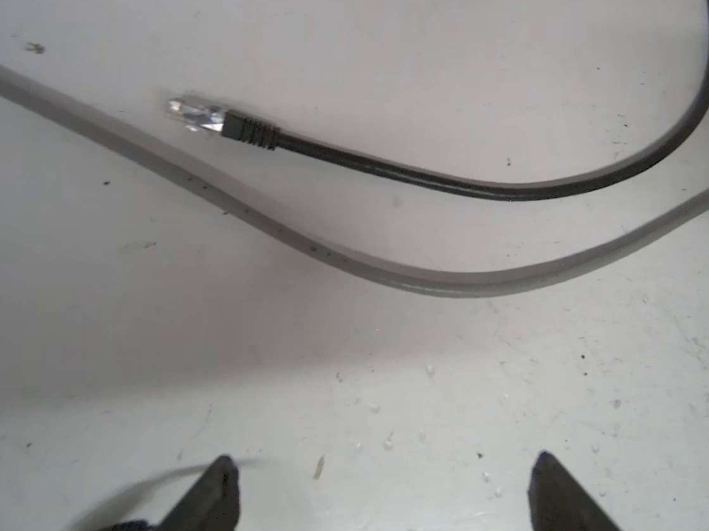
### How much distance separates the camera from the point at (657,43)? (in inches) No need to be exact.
9

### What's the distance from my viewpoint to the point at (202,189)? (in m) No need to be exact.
0.18

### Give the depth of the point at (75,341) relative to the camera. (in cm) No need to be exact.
17

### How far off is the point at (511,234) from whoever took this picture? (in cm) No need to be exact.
20

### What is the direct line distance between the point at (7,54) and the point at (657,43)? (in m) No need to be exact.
0.32

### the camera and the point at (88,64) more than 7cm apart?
yep

